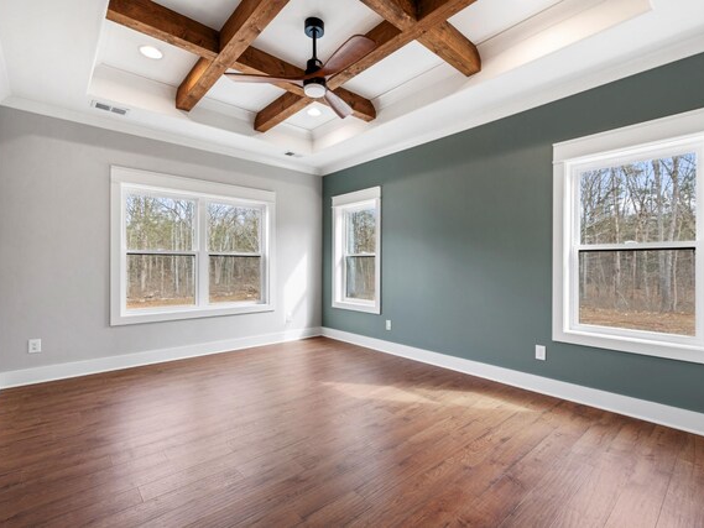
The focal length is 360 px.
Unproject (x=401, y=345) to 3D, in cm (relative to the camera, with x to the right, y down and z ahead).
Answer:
(64, 105, 464)

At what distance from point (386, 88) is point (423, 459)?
3470mm

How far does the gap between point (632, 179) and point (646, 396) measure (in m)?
1.70

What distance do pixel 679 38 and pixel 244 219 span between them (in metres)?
4.80

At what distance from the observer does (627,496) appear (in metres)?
1.83

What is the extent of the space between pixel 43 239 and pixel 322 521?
378 cm

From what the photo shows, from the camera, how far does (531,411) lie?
9.46ft

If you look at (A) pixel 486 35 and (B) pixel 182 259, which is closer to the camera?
(A) pixel 486 35

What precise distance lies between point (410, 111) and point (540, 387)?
2989 millimetres

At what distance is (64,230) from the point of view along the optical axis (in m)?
3.79

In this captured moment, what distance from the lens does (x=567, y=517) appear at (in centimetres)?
168

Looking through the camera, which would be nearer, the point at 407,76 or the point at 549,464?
the point at 549,464

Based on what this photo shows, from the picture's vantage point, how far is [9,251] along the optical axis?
3495mm

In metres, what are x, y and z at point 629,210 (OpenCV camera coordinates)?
(2.28, -0.44, 2.91)

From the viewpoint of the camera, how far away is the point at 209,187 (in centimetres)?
473

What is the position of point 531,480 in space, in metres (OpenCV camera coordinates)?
(0.99, 1.19, 1.97)

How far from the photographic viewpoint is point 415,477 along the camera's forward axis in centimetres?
200

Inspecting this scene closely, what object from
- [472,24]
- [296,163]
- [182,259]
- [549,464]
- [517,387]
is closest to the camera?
[549,464]

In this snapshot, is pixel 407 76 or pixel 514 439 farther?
pixel 407 76

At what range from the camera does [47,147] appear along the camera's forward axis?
3.71 metres

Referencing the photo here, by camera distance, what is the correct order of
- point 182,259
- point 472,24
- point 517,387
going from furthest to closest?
point 182,259, point 517,387, point 472,24

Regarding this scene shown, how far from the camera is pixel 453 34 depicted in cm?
283

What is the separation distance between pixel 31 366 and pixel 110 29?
10.4ft
